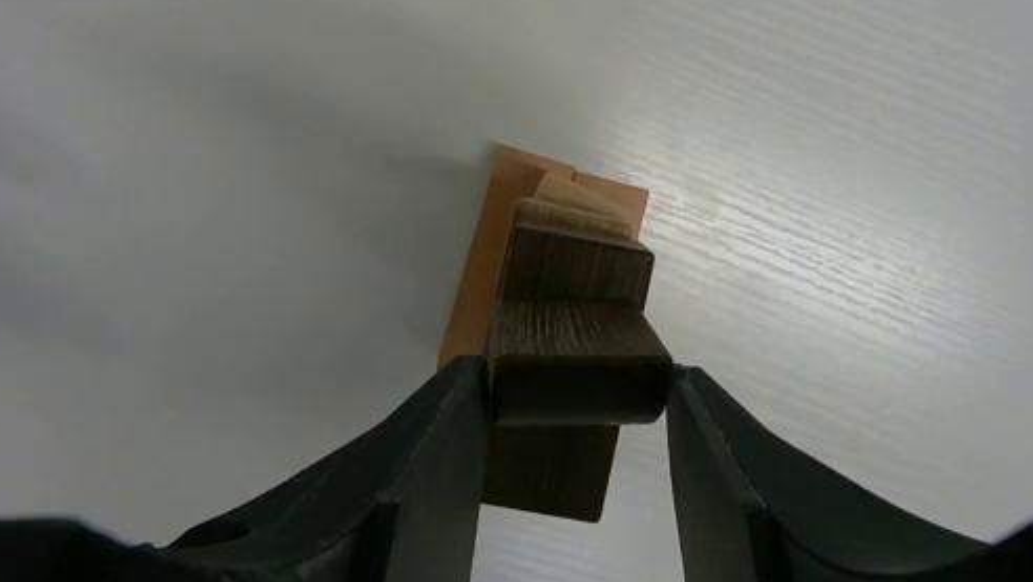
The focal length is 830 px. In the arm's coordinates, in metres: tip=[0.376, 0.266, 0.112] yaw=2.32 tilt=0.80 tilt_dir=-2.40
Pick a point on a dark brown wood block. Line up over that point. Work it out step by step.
Dark brown wood block: at (567, 360)
Going straight down, the gripper lands at: (571, 384)
Error right in the image ≈ 0.000 m
Error up in the image ≈ 0.007 m
Image right, in the arm's axes = (cos(yaw), sin(yaw)) = (cos(2.32), sin(2.32)) = (-0.681, 0.732)
Image up, in the arm's axes = (-sin(yaw), cos(yaw)) = (-0.732, -0.681)
Move = error right × image right + error up × image up = 0.000 × (-0.681, 0.732) + 0.007 × (-0.732, -0.681) = (-0.005, -0.005) m
Target = tip + move = (0.376, 0.266) + (-0.005, -0.005) = (0.371, 0.261) m
Distance to move = √((-0.005)² + (-0.005)²) = 0.007 m
Already lined up (within 0.02 m)? 0.007 < 0.02, so yes
